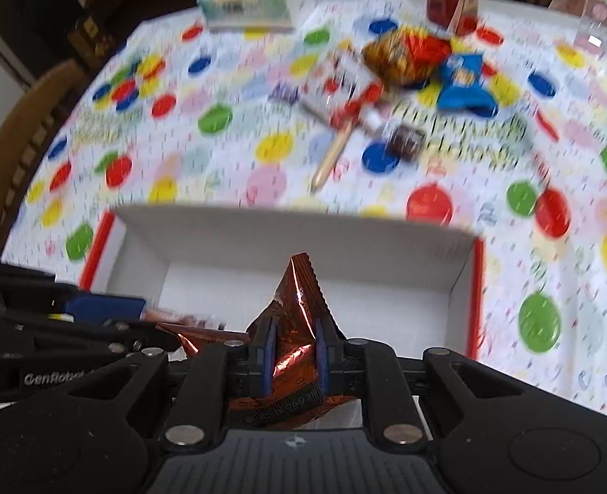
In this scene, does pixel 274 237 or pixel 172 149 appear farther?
pixel 172 149

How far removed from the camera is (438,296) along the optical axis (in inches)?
11.83

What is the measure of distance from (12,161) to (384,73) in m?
0.72

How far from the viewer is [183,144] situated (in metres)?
0.43

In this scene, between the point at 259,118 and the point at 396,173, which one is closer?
the point at 396,173

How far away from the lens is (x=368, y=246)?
0.836ft

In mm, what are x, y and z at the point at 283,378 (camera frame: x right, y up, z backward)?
(-7, -49, -131)

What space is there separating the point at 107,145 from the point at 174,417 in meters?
0.51

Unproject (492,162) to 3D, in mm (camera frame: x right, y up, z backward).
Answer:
(195, 85, -340)

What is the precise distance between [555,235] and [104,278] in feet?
1.31

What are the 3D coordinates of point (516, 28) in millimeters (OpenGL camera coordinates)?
(321, 322, -416)

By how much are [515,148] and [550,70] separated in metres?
0.17

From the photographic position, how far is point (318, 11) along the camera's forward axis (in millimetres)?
502

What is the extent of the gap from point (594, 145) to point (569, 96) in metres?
0.08

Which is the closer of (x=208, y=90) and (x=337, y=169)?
(x=337, y=169)

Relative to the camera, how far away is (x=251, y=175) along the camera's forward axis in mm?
390

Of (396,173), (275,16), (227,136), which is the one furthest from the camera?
(275,16)

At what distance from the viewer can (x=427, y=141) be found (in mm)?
366

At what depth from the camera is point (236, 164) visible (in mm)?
401

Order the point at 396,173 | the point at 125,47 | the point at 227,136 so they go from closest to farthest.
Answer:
the point at 396,173 → the point at 227,136 → the point at 125,47

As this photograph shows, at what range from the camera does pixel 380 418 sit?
0.06m

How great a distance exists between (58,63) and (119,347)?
2518 millimetres

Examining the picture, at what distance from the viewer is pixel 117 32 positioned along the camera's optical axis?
207.9 cm
